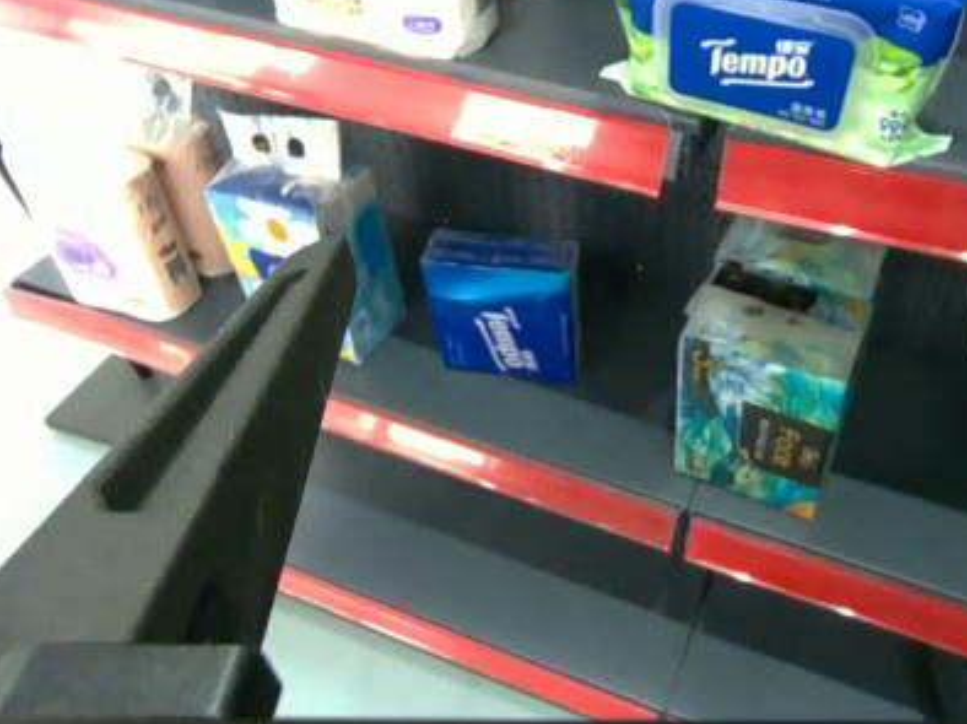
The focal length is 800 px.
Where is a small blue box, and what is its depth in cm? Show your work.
Position in the image: (501, 278)
Edges: (431, 298), (575, 312)
Apparent size = √((575 − 431)² + (312 − 298)²) = 145 px
Real size ≈ 14.8 cm
Distance = focal length × real size ÷ apparent size = 800 × 14.8 ÷ 145 = 81.7 cm
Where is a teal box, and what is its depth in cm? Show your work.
Position in the image: (764, 357)
Edges: (677, 378), (840, 425)
Apparent size = √((840 − 677)² + (425 − 378)²) = 170 px
Real size ≈ 13.5 cm
Distance = focal length × real size ÷ apparent size = 800 × 13.5 ÷ 170 = 63.5 cm
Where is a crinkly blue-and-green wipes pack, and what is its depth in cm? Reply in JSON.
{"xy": [791, 33], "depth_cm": 39.3}
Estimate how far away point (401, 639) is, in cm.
117.9
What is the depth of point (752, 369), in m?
0.623
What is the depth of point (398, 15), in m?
0.502
